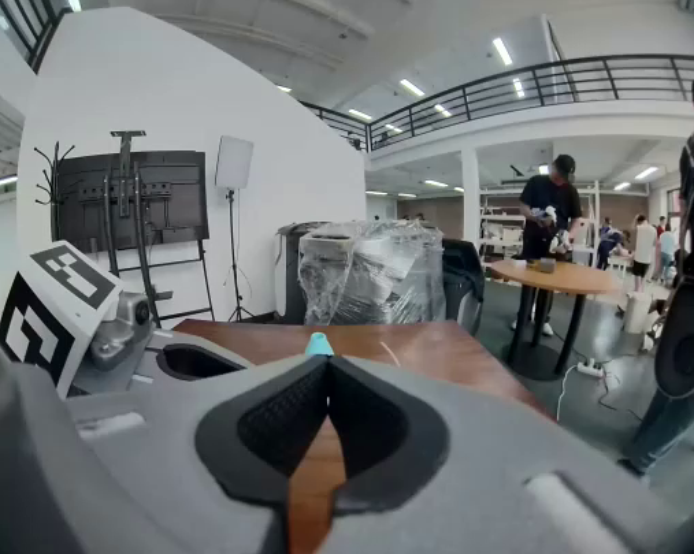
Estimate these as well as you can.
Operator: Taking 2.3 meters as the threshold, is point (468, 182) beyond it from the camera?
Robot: yes
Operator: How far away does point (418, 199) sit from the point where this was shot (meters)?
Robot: 5.466 meters or so.
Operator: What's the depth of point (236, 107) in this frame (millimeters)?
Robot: About 1305 millimeters from the camera.
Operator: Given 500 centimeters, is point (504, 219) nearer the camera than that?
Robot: yes
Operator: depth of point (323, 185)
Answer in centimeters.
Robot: Somewhere near 222.4 centimeters.
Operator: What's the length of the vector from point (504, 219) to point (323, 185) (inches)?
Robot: About 125.3 inches.
